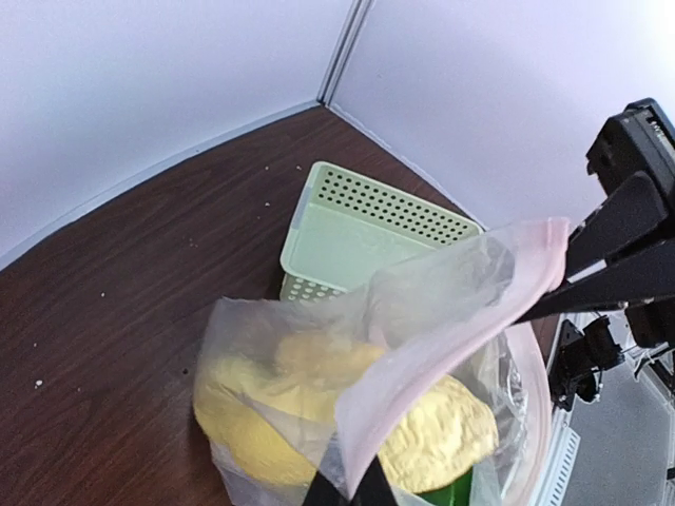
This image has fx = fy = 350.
1. Is distance camera to pixel [593, 64] smaller than 22 centimetres? Yes or no?
no
2. Estimate how far from the lens pixel [488, 86] is. (in centimetres) Answer in a sentence.
Pixel [488, 86] sits 59.2 centimetres from the camera.
3. Tell me how far into the scene pixel [489, 59] sits, measured from the camera. (in centimetres) Answer in a sentence.
Measured from the camera, pixel [489, 59] is 55.9 centimetres away.
4. What's the depth to pixel [122, 230] (centimetres)? Answer in a sentence.
The z-distance from the camera to pixel [122, 230] is 42.8 centimetres.
5. For this image, is pixel [439, 85] less than 100 centimetres away from the camera? Yes or no?
yes
6. How far is it from pixel [122, 230] over to pixel [196, 226] (centimetres)? Answer in a sentence.
Pixel [196, 226] lies at a distance from pixel [122, 230] of about 10.9 centimetres.
7. Say the depth of pixel [60, 169]. (in centimetres) Answer in a sentence.
Looking through the camera, pixel [60, 169] is about 36.0 centimetres away.
8. I'd like the distance from the camera to pixel [196, 226]. (in centimetres) Answer in a sentence.
In this image, the depth of pixel [196, 226] is roughly 47.6 centimetres.
